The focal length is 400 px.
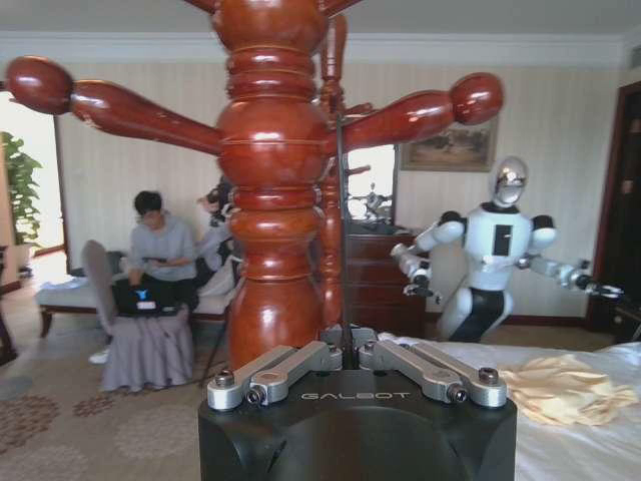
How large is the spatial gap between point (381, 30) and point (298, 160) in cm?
341.4

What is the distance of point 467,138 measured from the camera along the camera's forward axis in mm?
3398

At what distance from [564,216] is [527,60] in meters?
1.380

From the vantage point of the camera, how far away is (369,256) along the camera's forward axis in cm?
316.2

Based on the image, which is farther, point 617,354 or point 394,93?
point 394,93

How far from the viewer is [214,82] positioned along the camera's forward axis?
3443mm

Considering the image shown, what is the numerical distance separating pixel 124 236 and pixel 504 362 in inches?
135.38

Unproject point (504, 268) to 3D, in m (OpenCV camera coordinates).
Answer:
(0.828, 0.100, 1.789)

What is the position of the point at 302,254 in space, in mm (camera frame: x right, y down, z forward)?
(-15, 6, 306)

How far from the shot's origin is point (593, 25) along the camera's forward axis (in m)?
3.009

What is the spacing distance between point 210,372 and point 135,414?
57.3cm

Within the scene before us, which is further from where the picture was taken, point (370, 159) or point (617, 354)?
point (370, 159)

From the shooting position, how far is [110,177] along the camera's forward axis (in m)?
3.641

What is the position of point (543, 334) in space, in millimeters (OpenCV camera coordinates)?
(1949, 778, 3458)

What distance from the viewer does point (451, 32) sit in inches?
126.39

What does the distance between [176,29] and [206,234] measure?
1.747 m

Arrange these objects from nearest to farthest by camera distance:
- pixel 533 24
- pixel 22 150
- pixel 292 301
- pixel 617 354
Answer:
1. pixel 292 301
2. pixel 617 354
3. pixel 533 24
4. pixel 22 150

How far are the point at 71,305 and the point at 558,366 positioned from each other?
10.610ft

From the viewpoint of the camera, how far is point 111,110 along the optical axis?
0.232m

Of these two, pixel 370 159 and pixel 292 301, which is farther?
pixel 370 159

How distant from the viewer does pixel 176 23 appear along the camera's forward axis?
3165 mm

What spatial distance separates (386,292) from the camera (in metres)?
3.221

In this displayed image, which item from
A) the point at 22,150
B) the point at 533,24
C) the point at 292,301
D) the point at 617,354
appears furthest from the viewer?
the point at 22,150
